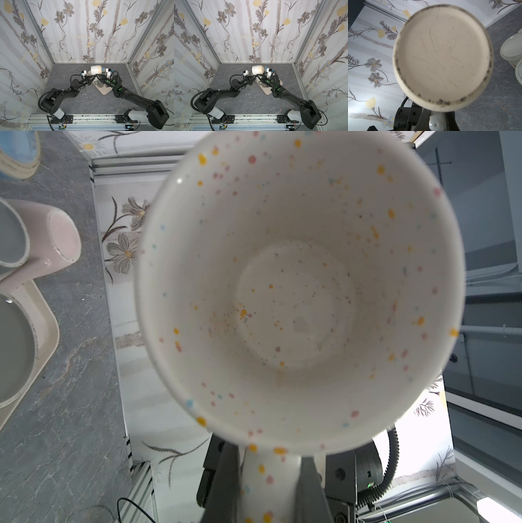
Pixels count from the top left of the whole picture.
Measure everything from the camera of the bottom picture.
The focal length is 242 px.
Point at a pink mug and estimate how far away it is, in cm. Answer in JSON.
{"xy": [60, 242], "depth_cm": 25.6}
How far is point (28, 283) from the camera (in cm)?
33.0
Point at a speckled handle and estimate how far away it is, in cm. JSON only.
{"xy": [270, 474], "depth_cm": 6.8}
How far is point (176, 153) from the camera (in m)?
0.634
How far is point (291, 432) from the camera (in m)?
0.064
